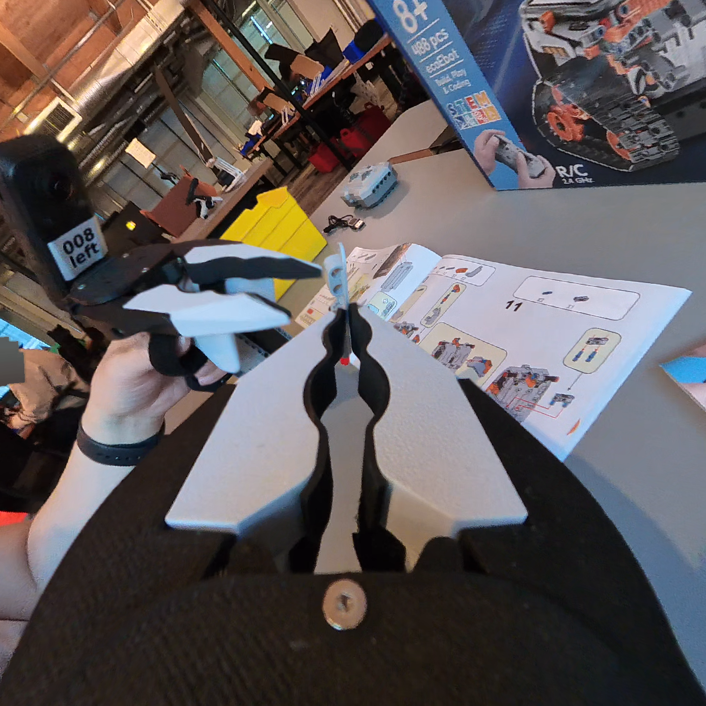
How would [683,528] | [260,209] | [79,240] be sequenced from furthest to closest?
1. [260,209]
2. [79,240]
3. [683,528]

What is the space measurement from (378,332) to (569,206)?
0.746 feet

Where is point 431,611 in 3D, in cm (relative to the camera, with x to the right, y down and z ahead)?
(1.0, 3.4, 5.0)

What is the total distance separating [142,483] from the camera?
7.2cm

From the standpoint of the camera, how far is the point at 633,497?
145 millimetres

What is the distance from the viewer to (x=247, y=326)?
0.201 metres

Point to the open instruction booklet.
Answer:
(534, 321)

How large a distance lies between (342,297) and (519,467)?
0.301 ft

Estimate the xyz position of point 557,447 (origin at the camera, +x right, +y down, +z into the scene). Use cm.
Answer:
(9.3, 4.2, 17.3)

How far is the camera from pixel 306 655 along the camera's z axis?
1.84 inches

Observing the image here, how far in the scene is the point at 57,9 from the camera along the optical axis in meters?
4.617

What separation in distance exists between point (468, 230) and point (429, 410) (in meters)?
0.286

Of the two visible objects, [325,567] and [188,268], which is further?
[188,268]

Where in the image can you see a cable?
[342,224]

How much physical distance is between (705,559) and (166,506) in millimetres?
161

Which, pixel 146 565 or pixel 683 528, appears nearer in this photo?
pixel 146 565

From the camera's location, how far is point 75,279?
0.249 meters

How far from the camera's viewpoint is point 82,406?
305.5 cm

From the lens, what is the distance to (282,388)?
9.4cm
